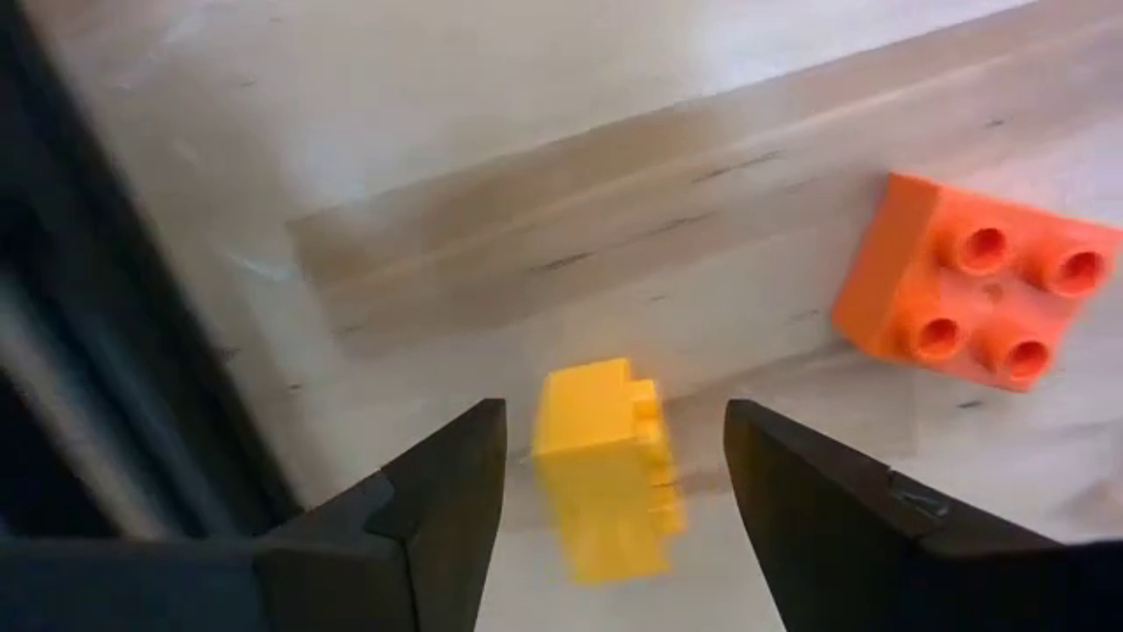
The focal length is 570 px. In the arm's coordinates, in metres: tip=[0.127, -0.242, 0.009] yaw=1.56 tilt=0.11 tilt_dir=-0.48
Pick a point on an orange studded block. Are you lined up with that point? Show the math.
Orange studded block: at (976, 272)
Spot straight below the gripper: (619, 420)
Offset right in the image ≈ 0.060 m
Offset up in the image ≈ 0.031 m
Image right, in the arm's axes = (cos(yaw), sin(yaw)) = (cos(1.56), sin(1.56)) = (0.011, 1.000)
Image up, in the arm's axes = (-sin(yaw), cos(yaw)) = (-1.000, 0.011)
Move = offset right · image right + offset up · image up = 0.060 · (0.011, 1.000) + 0.031 · (-1.000, 0.011) = (-0.030, 0.060) m
Goal = tip + move = (0.127, -0.242) + (-0.030, 0.060) = (0.097, -0.182) m
Distance to move = √((-0.030)² + 0.060²) = 0.067 m
Lined up (within 0.02 m)? 0.067 ≥ 0.02, so no
